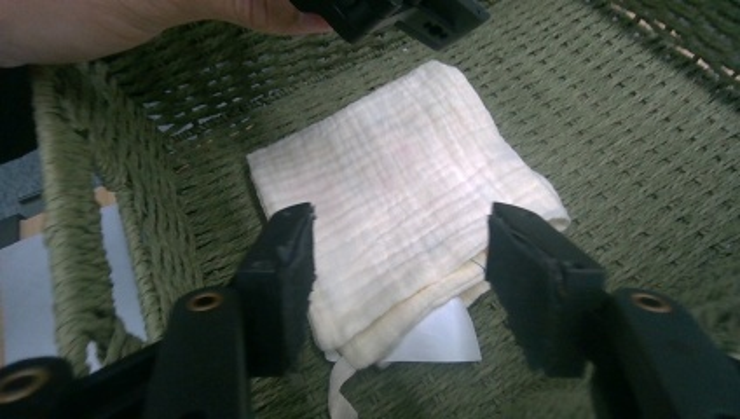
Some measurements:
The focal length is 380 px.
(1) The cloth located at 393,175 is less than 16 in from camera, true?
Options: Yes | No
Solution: Yes
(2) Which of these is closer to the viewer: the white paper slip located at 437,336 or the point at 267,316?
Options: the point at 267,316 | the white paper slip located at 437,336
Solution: the point at 267,316
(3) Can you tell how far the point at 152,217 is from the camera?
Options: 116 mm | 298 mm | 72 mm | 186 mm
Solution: 186 mm
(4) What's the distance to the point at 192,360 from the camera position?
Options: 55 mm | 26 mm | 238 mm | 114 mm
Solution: 55 mm
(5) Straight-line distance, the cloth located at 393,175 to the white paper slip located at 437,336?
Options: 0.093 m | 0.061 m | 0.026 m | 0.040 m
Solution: 0.093 m
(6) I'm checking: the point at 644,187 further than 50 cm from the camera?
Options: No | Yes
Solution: No
